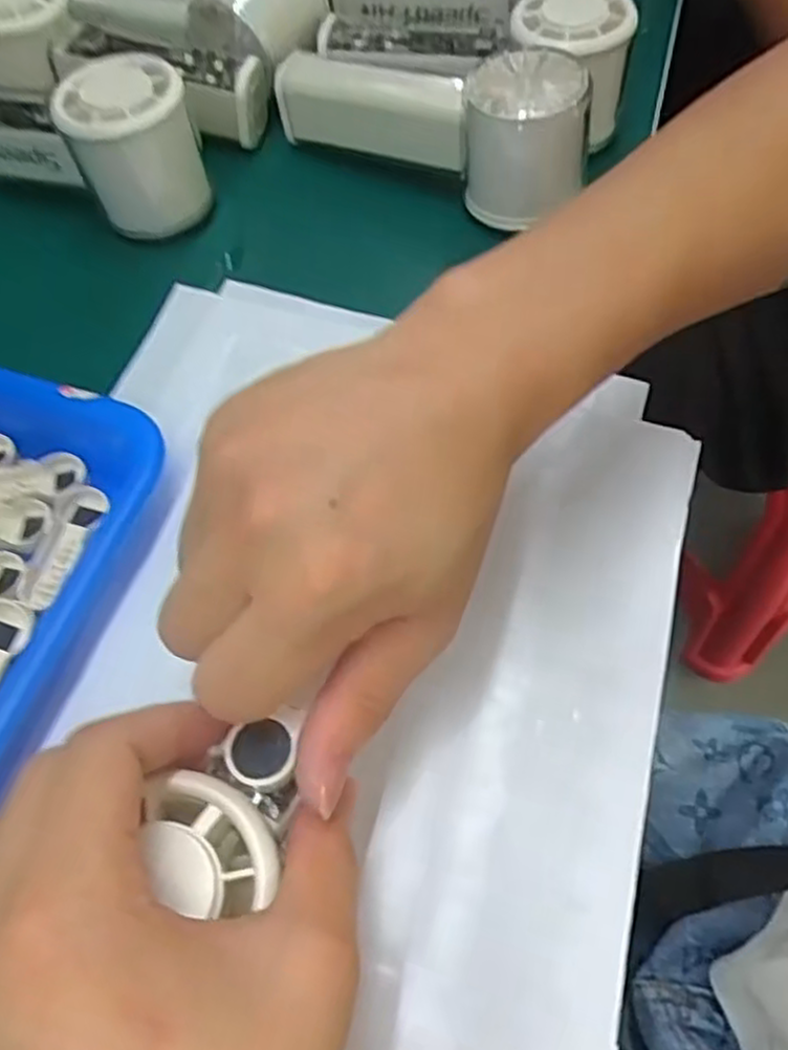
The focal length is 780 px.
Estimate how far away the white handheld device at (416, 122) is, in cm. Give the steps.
Edge pixels: (280, 120), (587, 114)
Real span: about 14.5 cm
Apparent span = sqrt((587 - 280)^2 + (120 - 114)^2) = 307 px
Depth = focal length * real span / apparent span = 780 * 14.5 / 307 = 36.8 cm
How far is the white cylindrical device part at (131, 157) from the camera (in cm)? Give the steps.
Edge pixels: (105, 57), (154, 240)
Real span: about 8.8 cm
Apparent span = sqrt((154 - 105)^2 + (240 - 57)^2) = 189 px
Depth = focal length * real span / apparent span = 780 * 8.8 / 189 = 36.3 cm
